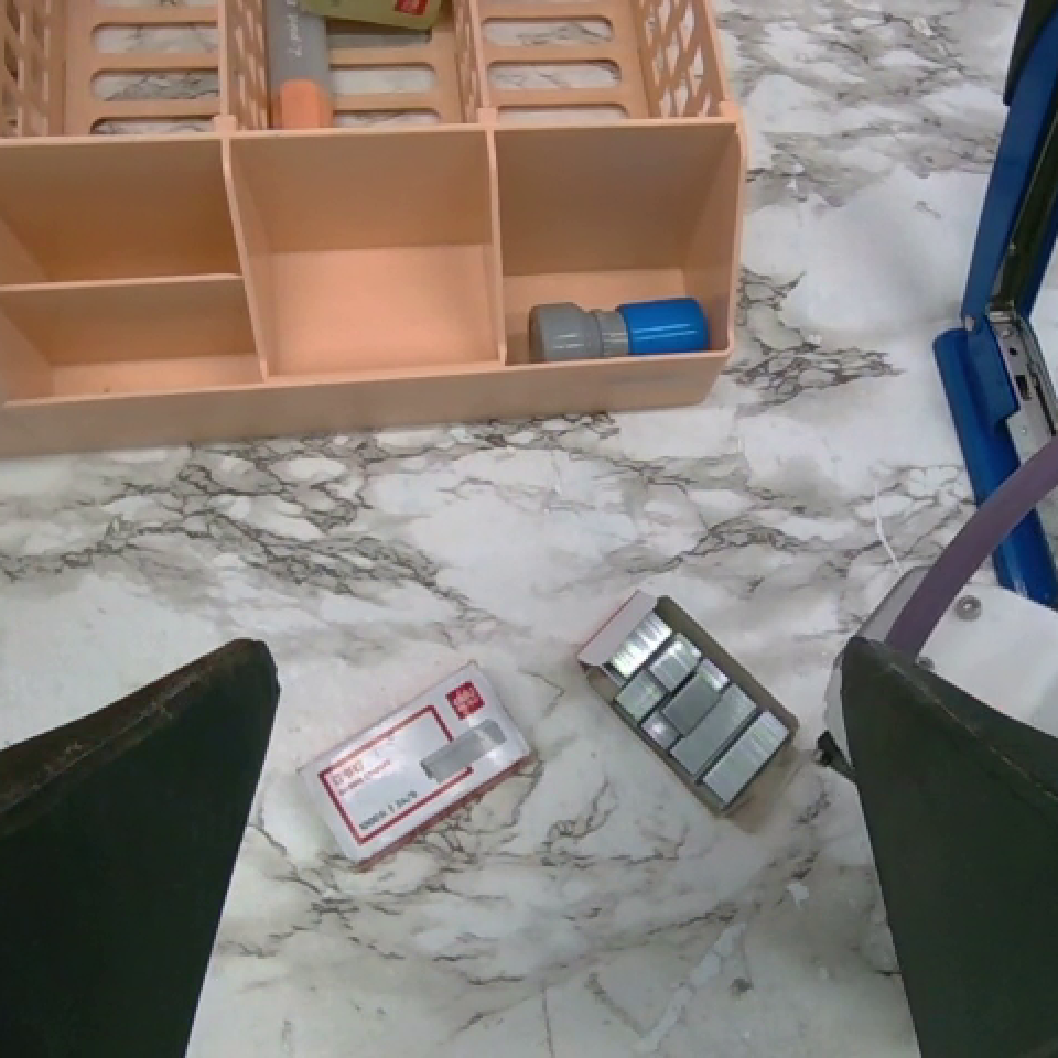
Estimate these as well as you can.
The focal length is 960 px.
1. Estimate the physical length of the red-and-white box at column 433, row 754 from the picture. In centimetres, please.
around 6.6 cm
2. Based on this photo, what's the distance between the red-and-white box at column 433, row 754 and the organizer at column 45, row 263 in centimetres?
around 21.7 cm
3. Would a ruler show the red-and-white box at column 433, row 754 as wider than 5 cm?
no
